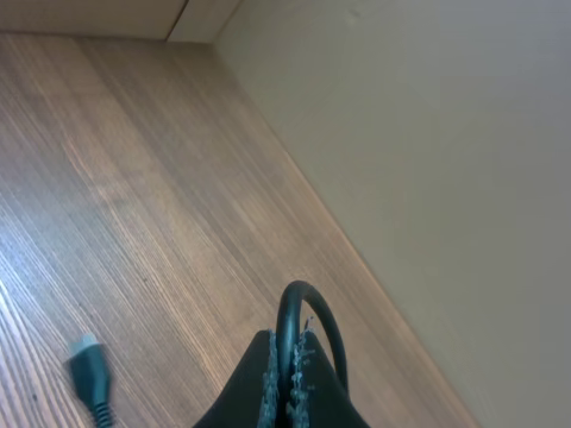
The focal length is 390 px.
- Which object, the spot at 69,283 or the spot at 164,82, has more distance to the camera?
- the spot at 164,82
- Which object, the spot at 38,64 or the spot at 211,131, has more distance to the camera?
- the spot at 211,131
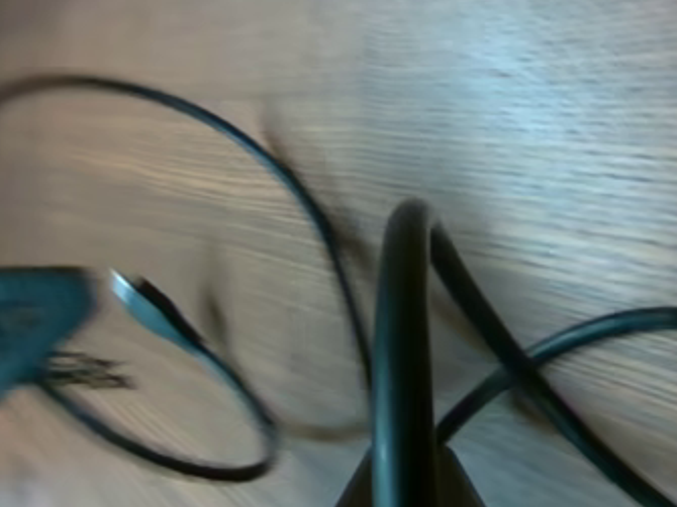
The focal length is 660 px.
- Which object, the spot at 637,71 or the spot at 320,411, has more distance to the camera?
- the spot at 320,411
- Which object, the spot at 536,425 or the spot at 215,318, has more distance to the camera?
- the spot at 215,318
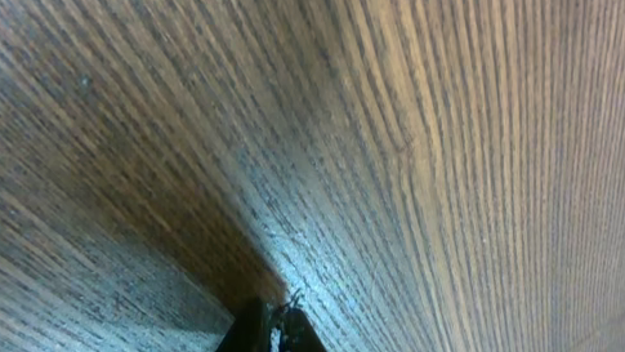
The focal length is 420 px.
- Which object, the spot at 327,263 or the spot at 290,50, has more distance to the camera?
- the spot at 327,263
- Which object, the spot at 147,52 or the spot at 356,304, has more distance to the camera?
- the spot at 356,304
